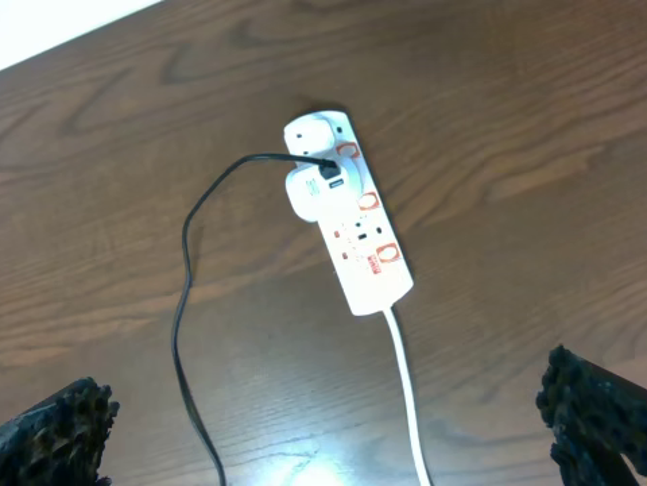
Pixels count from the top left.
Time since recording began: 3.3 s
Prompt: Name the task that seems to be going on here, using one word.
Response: unplugging

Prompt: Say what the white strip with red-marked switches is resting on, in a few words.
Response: on a brown wooden surface

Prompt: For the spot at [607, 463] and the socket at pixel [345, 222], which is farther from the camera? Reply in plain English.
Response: the socket at pixel [345, 222]

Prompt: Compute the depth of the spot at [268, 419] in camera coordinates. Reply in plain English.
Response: 0.442 metres, roughly.

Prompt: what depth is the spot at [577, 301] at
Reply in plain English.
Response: 0.426 metres from the camera.

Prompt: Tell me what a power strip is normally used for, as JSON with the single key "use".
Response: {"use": "supplying electricity to several plugged-in devices"}

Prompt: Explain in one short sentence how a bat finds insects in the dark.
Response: A bat makes high-pitched calls and listens for the echoes bouncing off insects.

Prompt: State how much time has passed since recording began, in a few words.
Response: 3.3 seconds

